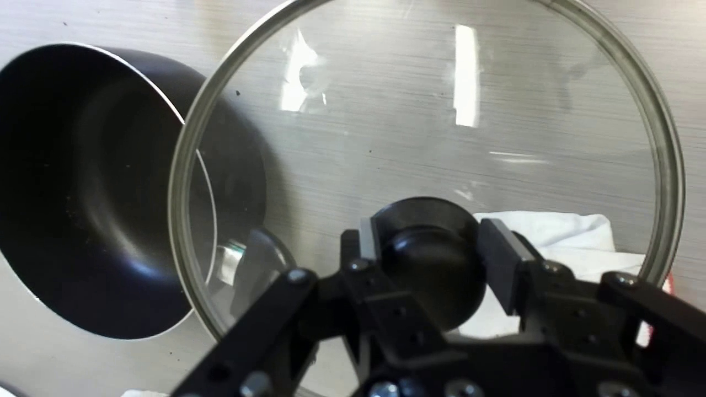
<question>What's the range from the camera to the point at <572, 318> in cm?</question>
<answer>About 9.6 centimeters from the camera.</answer>
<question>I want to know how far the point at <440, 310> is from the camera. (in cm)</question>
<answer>15.6 centimeters from the camera.</answer>
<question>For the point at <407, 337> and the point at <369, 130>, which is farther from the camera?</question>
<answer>That would be the point at <369, 130>.</answer>
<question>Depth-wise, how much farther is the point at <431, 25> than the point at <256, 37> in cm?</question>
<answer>by 11.3 centimeters</answer>
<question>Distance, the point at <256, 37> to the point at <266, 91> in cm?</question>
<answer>That's roughly 16.9 centimeters.</answer>
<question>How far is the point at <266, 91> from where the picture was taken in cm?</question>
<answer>Close to 36.8 centimeters.</answer>
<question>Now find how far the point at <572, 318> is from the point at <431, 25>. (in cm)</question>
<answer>They're about 27.4 centimeters apart.</answer>
